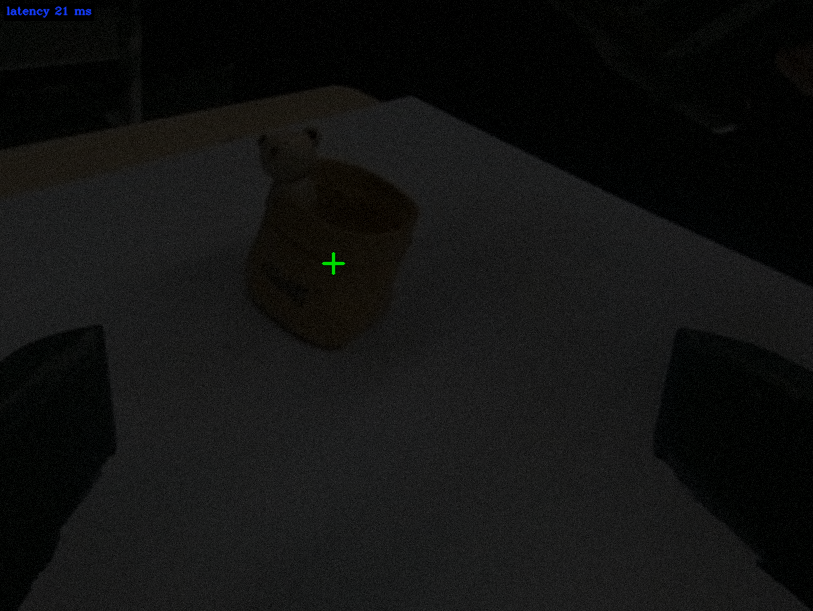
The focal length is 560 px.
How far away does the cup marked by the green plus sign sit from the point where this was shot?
27.2 cm

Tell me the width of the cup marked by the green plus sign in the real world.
7.4 cm

